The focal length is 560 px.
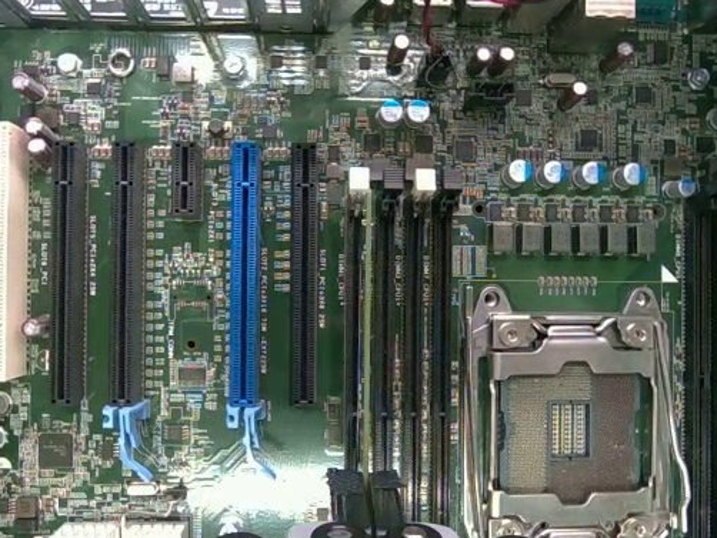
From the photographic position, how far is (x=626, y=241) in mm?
203

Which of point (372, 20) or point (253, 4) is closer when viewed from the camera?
point (253, 4)

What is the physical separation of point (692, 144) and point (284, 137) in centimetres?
15.1

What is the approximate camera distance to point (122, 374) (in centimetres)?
19.2

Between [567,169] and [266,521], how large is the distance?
16.7 cm

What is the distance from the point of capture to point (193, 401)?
7.71 inches

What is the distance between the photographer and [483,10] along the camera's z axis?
0.643ft

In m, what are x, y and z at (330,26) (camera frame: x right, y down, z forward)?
(-0.010, -0.088, 0.206)

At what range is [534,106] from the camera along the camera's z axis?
0.209 meters

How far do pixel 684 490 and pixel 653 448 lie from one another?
19 millimetres

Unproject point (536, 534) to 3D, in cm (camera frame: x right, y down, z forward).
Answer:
(6.3, 9.4, 19.9)

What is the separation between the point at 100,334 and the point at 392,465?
0.370 feet

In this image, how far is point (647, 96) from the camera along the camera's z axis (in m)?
0.212

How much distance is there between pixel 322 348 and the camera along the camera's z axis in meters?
0.200

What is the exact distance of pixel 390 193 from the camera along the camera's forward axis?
189mm

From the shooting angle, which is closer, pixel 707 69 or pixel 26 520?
pixel 26 520

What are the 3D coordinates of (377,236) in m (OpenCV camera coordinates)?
(0.007, -0.012, 0.200)

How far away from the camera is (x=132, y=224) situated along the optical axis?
7.67 inches

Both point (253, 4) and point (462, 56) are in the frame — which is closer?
point (253, 4)

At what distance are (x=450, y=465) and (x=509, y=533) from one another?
0.031 metres

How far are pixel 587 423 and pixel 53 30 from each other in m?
0.238
